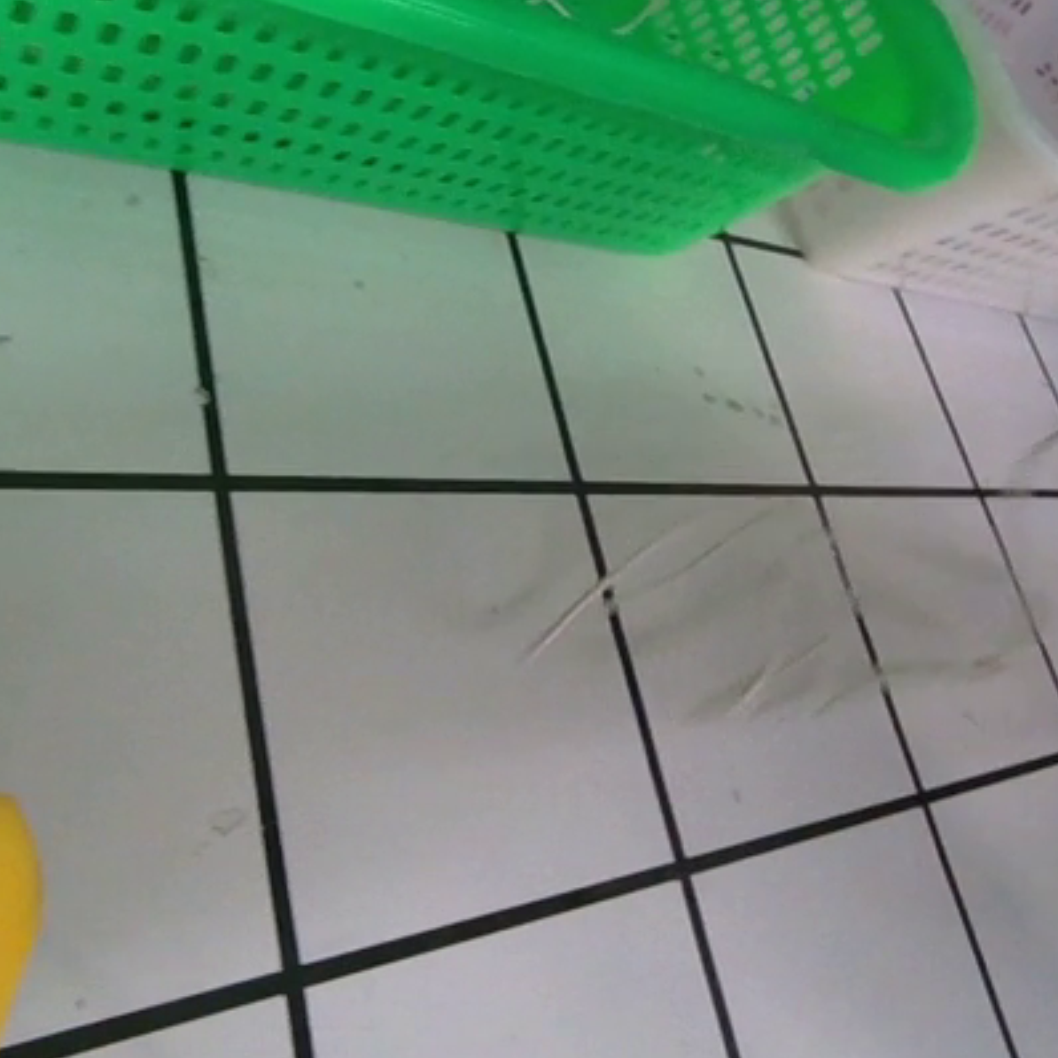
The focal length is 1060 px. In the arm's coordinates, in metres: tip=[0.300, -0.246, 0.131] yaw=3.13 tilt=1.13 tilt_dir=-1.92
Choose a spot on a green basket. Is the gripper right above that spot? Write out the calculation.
Green basket: pixel (450, 91)
Spot straight below the gripper: (141, 980)
Error right in the image ≈ 0.010 m
Error up in the image ≈ 0.164 m
Image right, in the arm's axes = (cos(yaw), sin(yaw)) = (cos(3.13), sin(3.13)) = (-1.000, 0.012)
Image up, in the arm's axes = (-sin(yaw), cos(yaw)) = (-0.012, -1.000)
Move = error right × image right + error up × image up = 0.010 × (-1.000, 0.012) + 0.164 × (-0.012, -1.000) = (-0.012, -0.164) m
Goal = tip + move = (0.300, -0.246) + (-0.012, -0.164) = (0.288, -0.410) m
Length of the move = √((-0.012)² + (-0.164)²) = 0.164 m
Lined up (within 0.02 m)? 0.164 ≥ 0.02, so no
